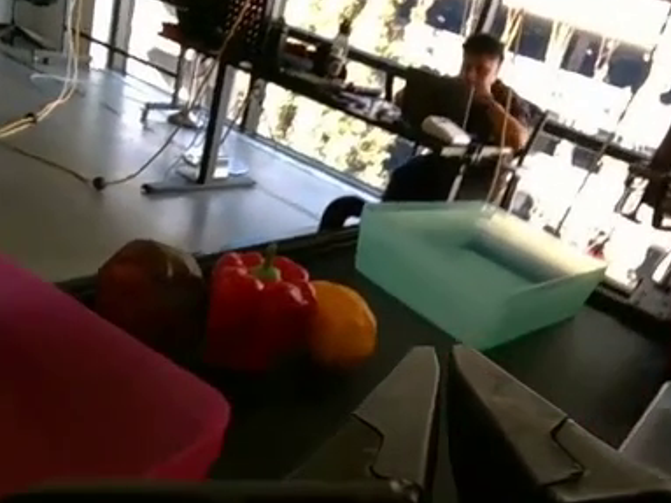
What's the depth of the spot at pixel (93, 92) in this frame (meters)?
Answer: roughly 4.12m
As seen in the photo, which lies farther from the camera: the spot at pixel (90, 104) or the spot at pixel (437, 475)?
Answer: the spot at pixel (90, 104)
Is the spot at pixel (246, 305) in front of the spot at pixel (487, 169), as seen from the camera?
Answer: yes
